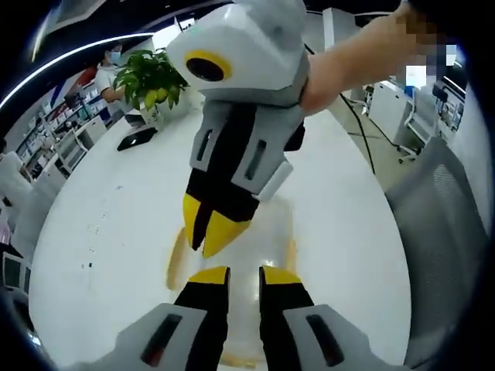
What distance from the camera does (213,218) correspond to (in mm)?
116

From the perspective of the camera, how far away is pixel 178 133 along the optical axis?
453 mm

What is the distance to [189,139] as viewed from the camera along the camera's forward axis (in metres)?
0.420

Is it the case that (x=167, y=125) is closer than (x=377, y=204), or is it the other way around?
(x=377, y=204)

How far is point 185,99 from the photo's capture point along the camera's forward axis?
49.0 centimetres

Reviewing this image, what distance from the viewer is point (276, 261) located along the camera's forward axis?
198mm

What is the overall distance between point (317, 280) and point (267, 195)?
6.11 inches

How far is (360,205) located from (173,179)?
36.7 cm

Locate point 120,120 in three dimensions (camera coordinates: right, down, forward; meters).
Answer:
(-0.829, -0.469, 0.781)

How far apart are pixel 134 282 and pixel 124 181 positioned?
0.275 metres

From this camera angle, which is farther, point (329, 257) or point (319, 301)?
point (329, 257)

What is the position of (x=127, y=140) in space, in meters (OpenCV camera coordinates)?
(-0.444, -0.194, 0.485)

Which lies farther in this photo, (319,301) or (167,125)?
(167,125)

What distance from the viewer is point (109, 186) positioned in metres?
0.340

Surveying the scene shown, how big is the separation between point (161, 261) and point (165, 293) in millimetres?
50

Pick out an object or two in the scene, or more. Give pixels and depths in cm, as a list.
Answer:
- container (264,232): 22.8 cm

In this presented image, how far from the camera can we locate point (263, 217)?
0.243 m

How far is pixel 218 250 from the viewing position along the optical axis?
122mm
